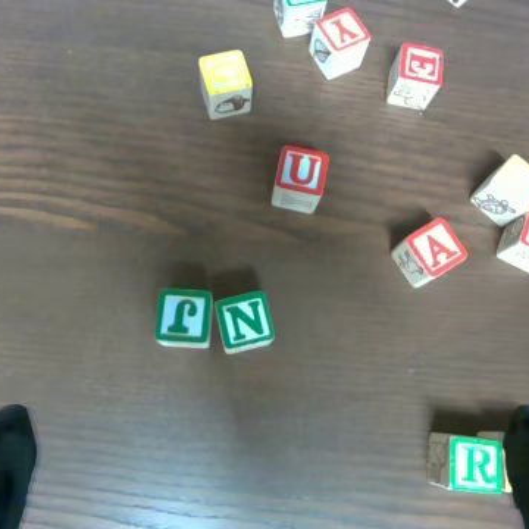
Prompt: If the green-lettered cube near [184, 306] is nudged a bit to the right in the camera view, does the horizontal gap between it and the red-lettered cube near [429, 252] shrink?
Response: yes

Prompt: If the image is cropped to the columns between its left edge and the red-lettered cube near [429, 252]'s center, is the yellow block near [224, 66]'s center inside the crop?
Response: yes

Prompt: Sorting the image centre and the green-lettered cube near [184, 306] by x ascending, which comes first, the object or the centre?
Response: the object

